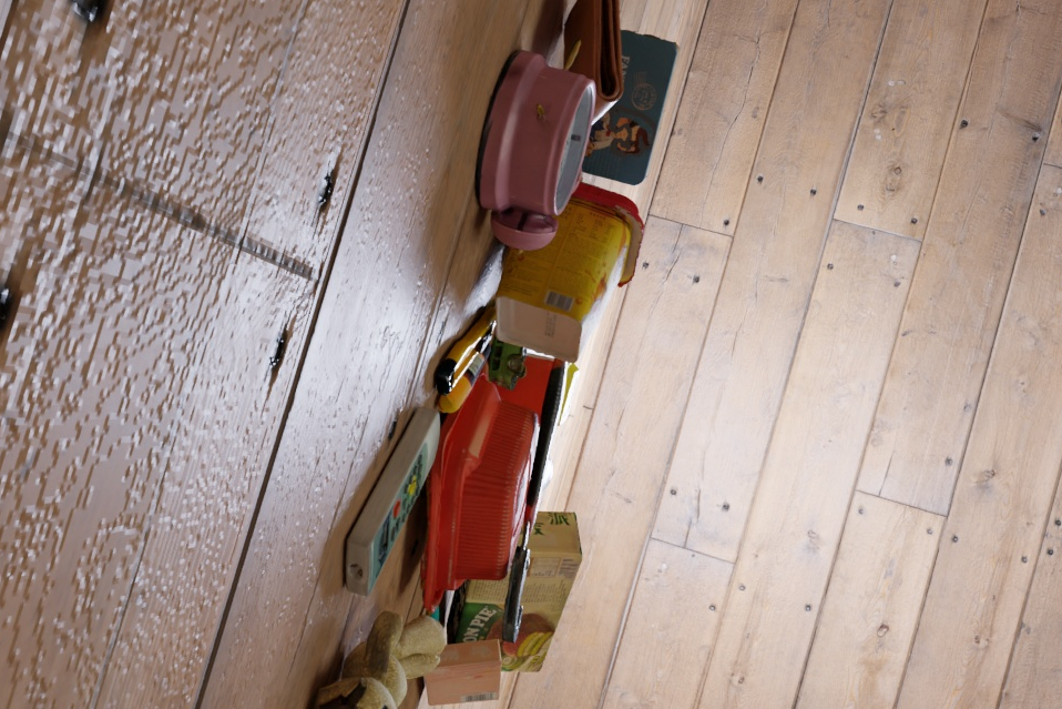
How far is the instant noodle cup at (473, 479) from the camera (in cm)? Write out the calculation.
Endpoints: (484, 376), (453, 590)
Physical size ≈ 18.8 cm
Size in pixels = sqrt((484 - 453)^2 + (590 - 376)^2) = 216 px
Focal length ≈ 1020 px
Depth = focal length * physical size / size in pixels = 1020 * 18.8 / 216 = 88.8 cm
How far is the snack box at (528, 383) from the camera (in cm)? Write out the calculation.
Endpoints: (505, 390), (565, 420)
Physical size ≈ 7.0 cm
Size in pixels = sqrt((565 - 505)^2 + (420 - 390)^2) = 67 px
Depth = focal length * physical size / size in pixels = 1020 * 7.0 / 67 = 106.6 cm
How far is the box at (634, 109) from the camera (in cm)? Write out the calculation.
Endpoints: (649, 35), (612, 180)
Physical size ≈ 17.4 cm
Size in pixels = sqrt((649 - 612)^2 + (180 - 35)^2) = 150 px
Depth = focal length * physical size / size in pixels = 1020 * 17.4 / 150 = 118.3 cm
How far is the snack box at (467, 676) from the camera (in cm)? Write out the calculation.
Endpoints: (423, 677), (500, 677)
Physical size ≈ 8.6 cm
Size in pixels = 500 - 423 = 77 px
Depth = focal length * physical size / size in pixels = 1020 * 8.6 / 77 = 113.9 cm
